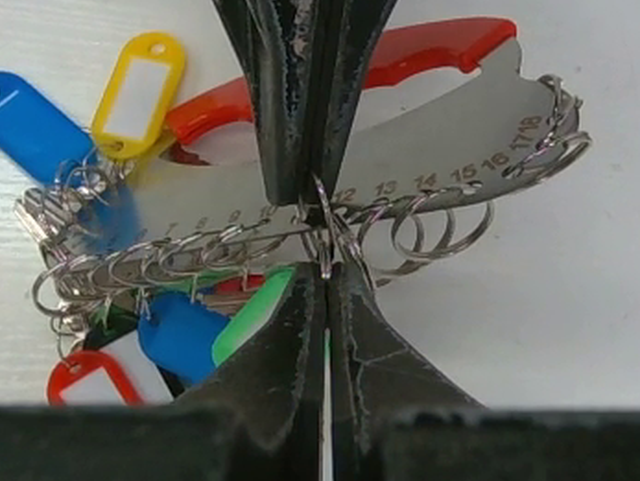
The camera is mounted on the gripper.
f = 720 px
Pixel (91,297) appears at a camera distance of 20.9 cm.
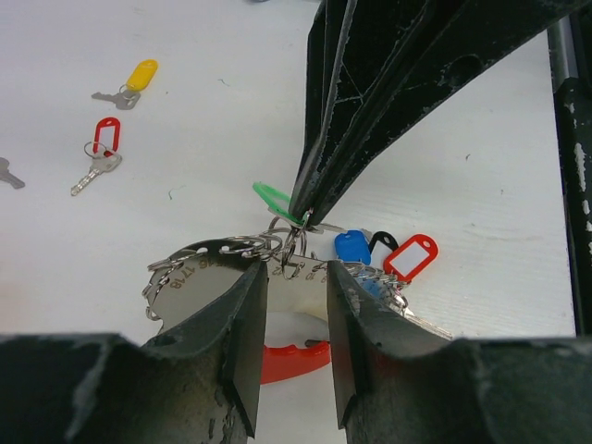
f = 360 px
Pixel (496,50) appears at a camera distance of 8.5 cm.
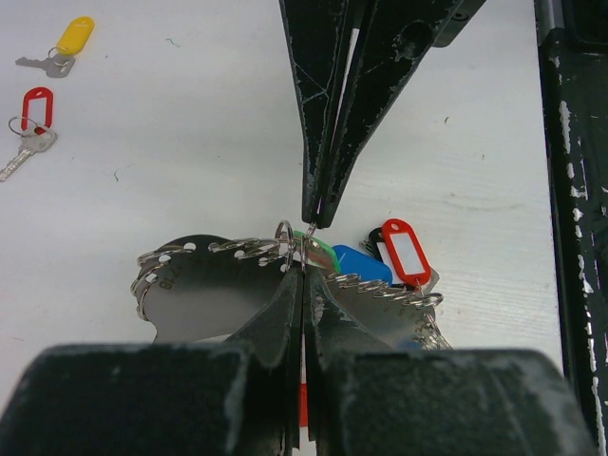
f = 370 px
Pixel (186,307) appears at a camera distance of 13.7 cm.
